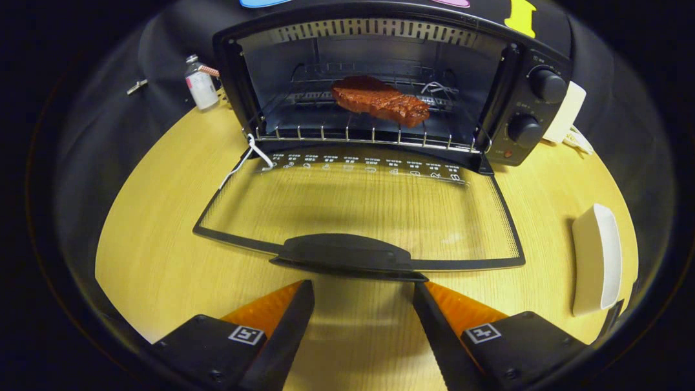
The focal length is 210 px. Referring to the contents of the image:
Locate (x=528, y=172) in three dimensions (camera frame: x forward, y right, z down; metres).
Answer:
(0.220, 0.258, -0.040)

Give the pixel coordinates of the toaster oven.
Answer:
(528, 95)

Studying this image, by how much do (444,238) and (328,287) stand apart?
11.4 centimetres

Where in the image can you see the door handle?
(347, 256)

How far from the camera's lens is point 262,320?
0.09m

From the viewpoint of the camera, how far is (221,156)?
27.3cm

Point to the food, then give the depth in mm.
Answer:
(381, 101), 166 mm

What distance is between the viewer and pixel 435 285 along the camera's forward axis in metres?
0.13

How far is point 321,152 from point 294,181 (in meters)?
0.05

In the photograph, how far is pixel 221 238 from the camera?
17.7 cm

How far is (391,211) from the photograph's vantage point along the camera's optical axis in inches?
7.78

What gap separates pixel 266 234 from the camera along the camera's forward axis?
0.19m

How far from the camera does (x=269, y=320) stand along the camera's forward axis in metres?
0.09

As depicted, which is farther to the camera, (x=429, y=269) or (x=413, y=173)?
(x=413, y=173)

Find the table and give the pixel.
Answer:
(150, 242)

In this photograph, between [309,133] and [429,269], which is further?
[309,133]

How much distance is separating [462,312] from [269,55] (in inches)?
12.40

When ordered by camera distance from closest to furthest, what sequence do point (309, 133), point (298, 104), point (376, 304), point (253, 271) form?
point (376, 304)
point (253, 271)
point (309, 133)
point (298, 104)

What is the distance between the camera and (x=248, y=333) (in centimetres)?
6.6

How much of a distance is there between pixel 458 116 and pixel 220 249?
0.33 metres

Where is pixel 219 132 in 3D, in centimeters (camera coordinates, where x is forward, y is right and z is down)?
(31.4, -23.1, -12.8)

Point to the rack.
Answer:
[363,137]
